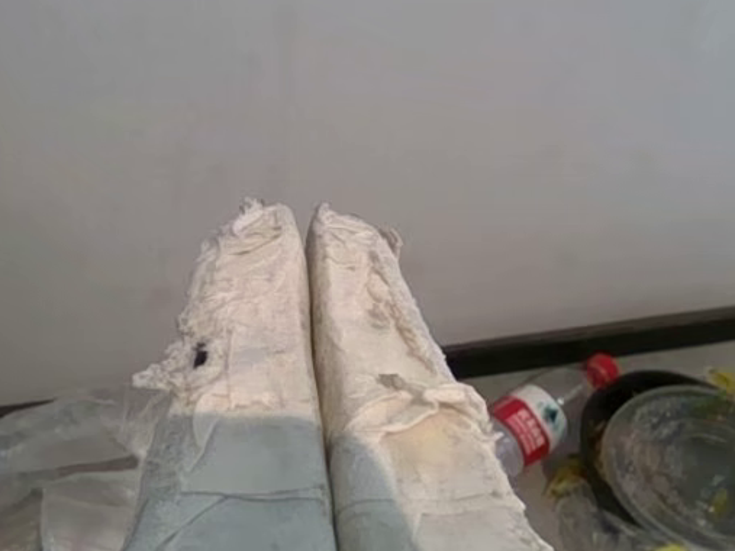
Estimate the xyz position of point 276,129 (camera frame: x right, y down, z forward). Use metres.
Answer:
(-0.068, -0.105, 0.676)

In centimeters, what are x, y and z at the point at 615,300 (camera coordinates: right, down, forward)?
(23.1, 2.5, 94.5)

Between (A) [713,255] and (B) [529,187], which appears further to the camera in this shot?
(A) [713,255]

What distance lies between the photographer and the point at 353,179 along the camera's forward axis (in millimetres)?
731

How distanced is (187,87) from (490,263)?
341mm

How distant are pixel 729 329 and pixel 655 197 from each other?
0.780 ft

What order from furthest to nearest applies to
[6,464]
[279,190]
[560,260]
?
[560,260] > [279,190] > [6,464]

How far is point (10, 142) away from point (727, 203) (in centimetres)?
61.1

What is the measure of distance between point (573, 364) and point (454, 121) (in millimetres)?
356

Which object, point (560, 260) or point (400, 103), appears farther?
point (560, 260)

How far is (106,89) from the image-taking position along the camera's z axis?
1.999 feet

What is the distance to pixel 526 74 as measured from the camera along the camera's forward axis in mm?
703

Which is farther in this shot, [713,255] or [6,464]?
[713,255]

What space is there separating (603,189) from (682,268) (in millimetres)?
166

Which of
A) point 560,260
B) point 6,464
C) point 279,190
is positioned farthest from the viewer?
point 560,260

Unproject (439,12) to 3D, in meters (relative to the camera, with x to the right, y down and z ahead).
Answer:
(0.045, -0.175, 0.643)

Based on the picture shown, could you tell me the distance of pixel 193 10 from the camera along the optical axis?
0.586 meters

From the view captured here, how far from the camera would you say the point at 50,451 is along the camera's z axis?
0.644 meters

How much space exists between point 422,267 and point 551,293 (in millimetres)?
146

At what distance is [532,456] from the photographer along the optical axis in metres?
0.846

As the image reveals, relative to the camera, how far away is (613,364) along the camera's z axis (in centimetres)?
92.0

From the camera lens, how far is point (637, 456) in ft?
2.662

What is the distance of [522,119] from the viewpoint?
2.416 feet
